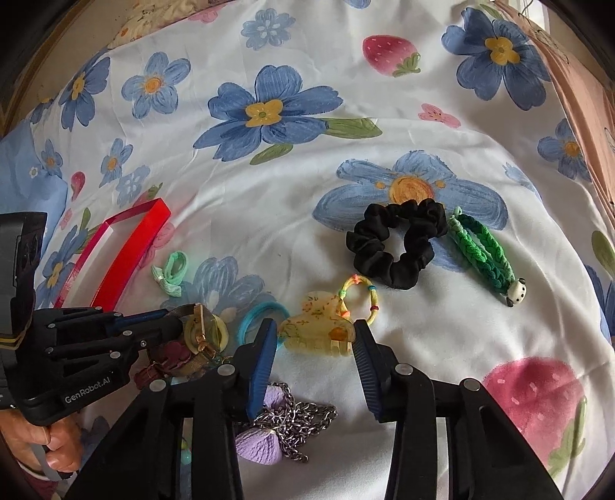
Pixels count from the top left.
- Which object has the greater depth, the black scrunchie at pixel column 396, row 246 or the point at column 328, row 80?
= point at column 328, row 80
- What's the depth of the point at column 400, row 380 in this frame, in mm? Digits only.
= 73
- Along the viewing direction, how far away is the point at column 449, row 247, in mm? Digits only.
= 158
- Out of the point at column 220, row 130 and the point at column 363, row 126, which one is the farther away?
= point at column 220, row 130
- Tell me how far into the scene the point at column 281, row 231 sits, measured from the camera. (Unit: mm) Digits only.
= 192
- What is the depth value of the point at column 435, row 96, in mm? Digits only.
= 319
